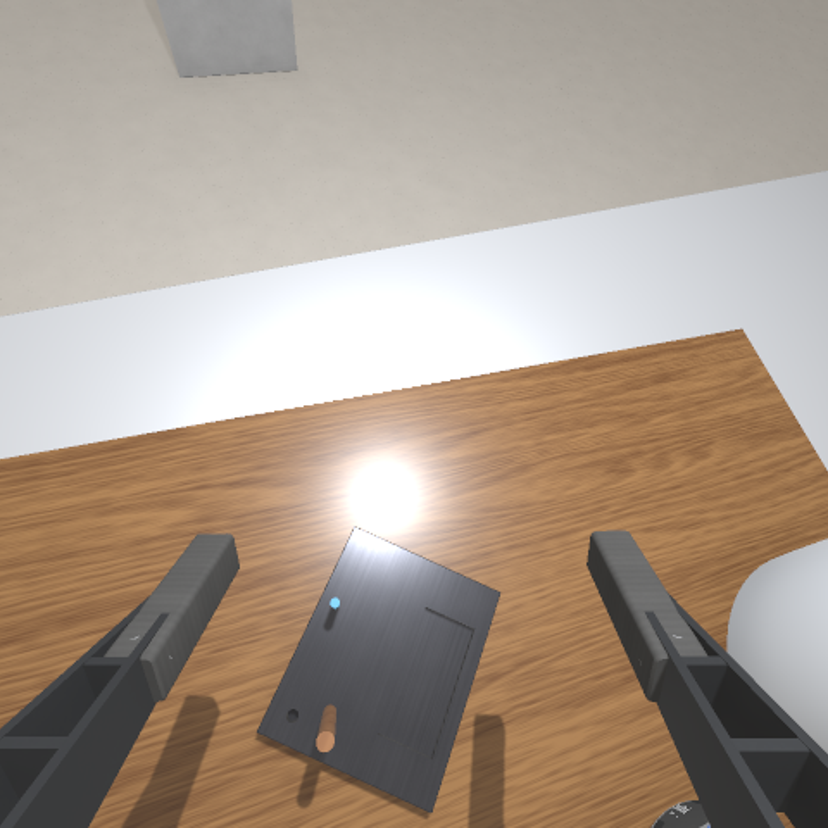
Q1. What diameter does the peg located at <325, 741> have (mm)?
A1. ~6 mm.

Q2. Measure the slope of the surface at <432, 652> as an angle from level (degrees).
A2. ~0 deg.

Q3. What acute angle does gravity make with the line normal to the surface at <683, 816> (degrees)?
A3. ~90 deg.

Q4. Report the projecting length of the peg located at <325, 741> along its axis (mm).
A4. ~59 mm.

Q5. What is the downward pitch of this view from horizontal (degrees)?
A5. ~65 deg.

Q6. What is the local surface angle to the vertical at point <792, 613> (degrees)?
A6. ~6 deg.

